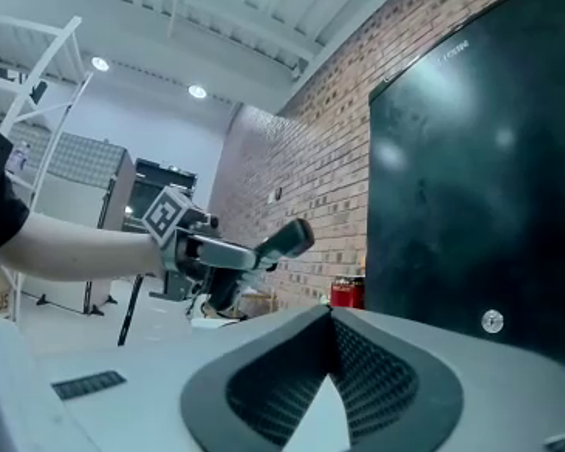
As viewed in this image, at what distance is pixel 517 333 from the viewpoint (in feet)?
0.434

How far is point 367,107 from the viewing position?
992 millimetres

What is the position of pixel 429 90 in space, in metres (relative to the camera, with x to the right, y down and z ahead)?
(0.204, -0.193, 0.253)

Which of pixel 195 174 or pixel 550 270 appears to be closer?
pixel 550 270

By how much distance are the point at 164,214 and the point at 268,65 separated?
7.948ft

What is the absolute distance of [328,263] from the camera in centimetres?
108.6

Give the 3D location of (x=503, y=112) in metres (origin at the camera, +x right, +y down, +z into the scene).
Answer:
(0.227, -0.115, 0.155)

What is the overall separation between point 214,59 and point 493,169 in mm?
2516

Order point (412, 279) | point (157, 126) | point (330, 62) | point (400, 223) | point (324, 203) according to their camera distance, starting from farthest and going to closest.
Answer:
point (157, 126), point (330, 62), point (324, 203), point (400, 223), point (412, 279)

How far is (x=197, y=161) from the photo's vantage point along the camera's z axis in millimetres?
5923

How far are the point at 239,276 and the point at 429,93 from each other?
0.372 metres

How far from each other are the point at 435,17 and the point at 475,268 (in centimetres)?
113.6

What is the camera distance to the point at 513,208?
15.0cm

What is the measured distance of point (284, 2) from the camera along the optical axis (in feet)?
4.828

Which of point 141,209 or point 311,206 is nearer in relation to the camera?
point 311,206

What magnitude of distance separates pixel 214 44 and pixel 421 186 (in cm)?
255.4

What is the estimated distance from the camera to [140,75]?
5.103 meters

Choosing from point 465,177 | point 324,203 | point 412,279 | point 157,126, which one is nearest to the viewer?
point 465,177

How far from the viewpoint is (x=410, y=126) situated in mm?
288

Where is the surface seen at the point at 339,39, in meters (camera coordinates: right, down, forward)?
(0.377, -1.428, 1.410)

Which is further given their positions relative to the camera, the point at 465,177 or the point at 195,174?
the point at 195,174

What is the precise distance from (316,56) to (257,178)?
136.9cm

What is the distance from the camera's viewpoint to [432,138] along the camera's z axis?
0.813ft
